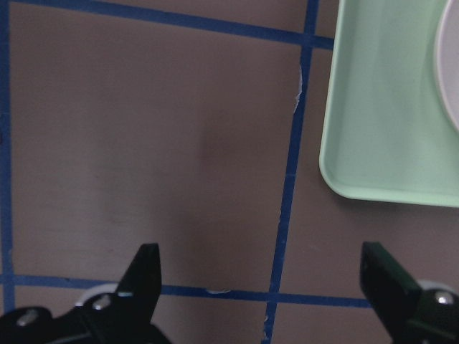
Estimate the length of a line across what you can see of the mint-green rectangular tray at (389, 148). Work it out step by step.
Actual span ≈ 10.5 cm
Edges: (327, 103), (441, 103)
Span in pixels = 441 - 327 = 114 px
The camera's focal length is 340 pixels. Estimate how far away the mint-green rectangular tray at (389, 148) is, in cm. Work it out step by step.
Depth = focal length × actual span / span in pixels = 340 × 10.5 / 114 = 31.3 cm
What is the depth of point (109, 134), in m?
0.28
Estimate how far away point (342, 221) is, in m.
0.31
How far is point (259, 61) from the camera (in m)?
0.28
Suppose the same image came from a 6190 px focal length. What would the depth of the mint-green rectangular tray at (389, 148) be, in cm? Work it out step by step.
Depth = focal length × actual span / span in pixels = 6190 × 10.5 / 114 = 570.1 cm
